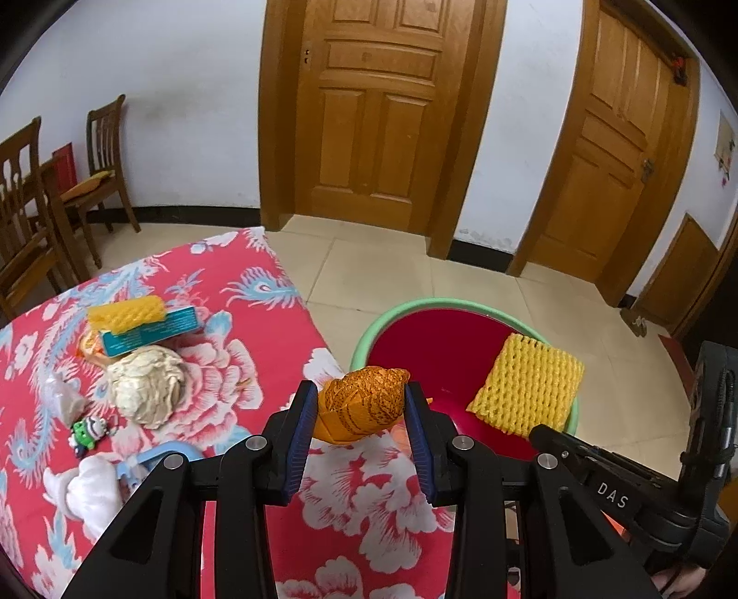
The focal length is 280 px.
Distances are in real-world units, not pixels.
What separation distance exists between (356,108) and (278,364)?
1380 millimetres

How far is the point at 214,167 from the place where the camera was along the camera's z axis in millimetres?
1199

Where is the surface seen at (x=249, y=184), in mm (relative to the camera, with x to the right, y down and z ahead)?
(-583, -672, 1269)

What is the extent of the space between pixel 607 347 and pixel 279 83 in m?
2.087

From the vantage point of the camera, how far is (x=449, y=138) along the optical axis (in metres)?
1.152

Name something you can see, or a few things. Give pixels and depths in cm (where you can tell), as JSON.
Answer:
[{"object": "net", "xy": [526, 392]}, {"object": "small toy", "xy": [90, 431]}, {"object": "crumpled orange wrapper", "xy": [364, 403], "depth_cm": 12.0}, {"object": "red floral tablecloth", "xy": [258, 332], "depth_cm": 25.2}, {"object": "teal box", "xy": [152, 332], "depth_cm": 18.1}, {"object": "beige paper ball", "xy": [147, 387], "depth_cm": 15.4}]

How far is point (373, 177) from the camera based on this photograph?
137.6 cm

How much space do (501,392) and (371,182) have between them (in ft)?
4.675

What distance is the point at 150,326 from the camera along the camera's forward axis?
0.587 ft

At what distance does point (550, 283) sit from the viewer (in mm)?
1426

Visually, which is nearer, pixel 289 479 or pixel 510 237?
pixel 289 479

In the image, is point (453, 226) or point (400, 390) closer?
point (400, 390)

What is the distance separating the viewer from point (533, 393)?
18.6 cm

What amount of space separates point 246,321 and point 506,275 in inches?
57.70

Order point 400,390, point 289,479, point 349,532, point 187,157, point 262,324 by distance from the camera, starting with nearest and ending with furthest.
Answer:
point 289,479 < point 400,390 < point 349,532 < point 262,324 < point 187,157

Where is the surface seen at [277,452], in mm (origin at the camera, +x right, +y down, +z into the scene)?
(-24, 39, 72)

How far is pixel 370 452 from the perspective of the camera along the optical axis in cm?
18.6

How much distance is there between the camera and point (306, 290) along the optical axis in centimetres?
113.5
